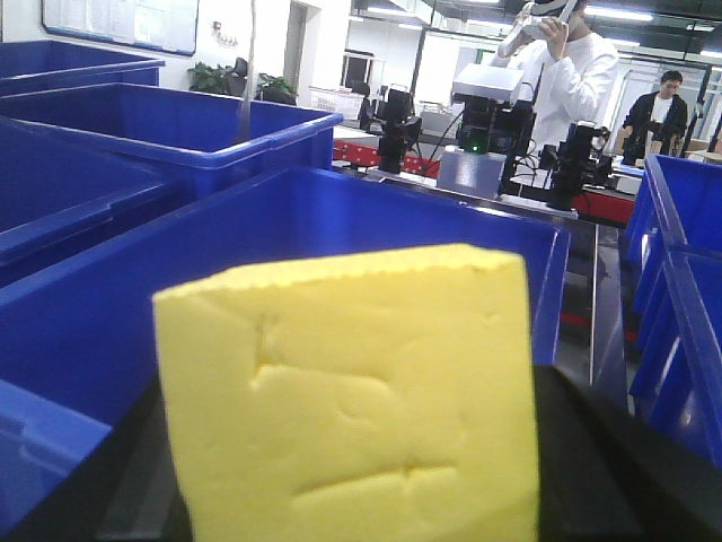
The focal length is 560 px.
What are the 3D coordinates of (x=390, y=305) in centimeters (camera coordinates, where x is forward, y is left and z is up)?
(7.7, -0.4, -0.7)

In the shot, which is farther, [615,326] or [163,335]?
[615,326]

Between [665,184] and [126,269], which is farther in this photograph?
[665,184]

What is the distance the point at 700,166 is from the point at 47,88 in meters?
1.126

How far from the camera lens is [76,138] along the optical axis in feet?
2.225

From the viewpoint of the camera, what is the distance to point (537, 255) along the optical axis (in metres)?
0.650

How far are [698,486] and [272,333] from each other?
0.056 metres

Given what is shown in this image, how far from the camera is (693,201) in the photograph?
98.6 cm

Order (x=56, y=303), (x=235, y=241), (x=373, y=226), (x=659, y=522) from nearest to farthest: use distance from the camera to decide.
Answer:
(x=659, y=522), (x=56, y=303), (x=235, y=241), (x=373, y=226)

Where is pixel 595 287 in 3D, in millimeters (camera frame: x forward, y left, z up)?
(872, -363, -54)

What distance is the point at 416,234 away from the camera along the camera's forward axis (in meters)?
0.703

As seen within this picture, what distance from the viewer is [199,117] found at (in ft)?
3.314

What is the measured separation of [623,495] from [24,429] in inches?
11.18

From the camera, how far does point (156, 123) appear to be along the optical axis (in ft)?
3.440

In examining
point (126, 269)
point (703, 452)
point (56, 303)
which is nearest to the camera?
point (703, 452)

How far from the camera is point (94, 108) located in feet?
3.347

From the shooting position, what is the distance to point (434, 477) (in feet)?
0.259

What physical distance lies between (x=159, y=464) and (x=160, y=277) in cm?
46.3

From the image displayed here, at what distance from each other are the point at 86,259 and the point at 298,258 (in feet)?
1.167

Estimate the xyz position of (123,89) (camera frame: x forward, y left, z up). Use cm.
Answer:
(106.0, 44.9, 30.8)

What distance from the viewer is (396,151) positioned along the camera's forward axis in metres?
1.494

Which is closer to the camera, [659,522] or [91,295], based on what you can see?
[659,522]

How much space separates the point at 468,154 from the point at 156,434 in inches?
57.33
